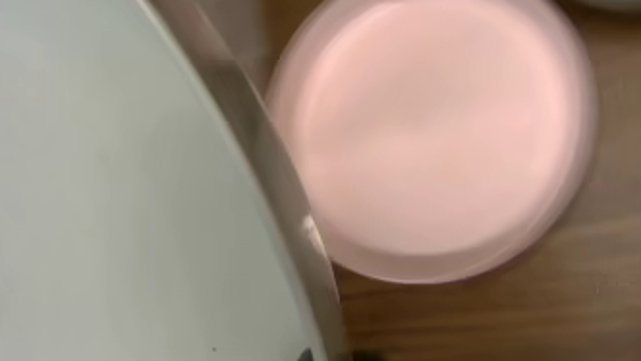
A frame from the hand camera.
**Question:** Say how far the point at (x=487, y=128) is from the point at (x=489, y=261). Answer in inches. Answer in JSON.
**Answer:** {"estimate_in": 3}

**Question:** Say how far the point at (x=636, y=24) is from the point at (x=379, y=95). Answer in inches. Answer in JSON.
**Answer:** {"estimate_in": 6}

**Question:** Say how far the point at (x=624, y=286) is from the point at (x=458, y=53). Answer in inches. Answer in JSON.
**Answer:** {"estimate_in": 6}

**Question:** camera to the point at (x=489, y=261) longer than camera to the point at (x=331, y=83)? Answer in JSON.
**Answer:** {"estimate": false}

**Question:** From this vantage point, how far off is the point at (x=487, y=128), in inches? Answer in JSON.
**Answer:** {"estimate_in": 14}

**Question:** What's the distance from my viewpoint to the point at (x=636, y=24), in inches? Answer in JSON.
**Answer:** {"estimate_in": 13}

